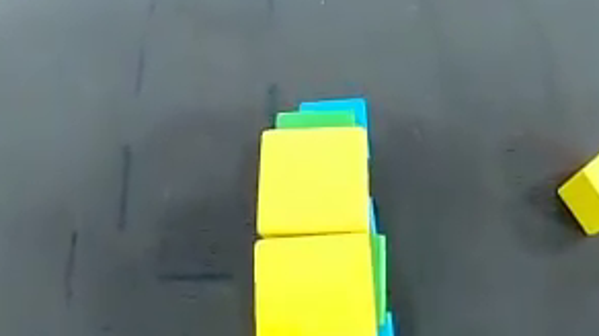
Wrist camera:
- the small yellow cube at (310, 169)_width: 3.0 centimeters
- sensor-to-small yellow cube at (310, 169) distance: 11.9 centimeters
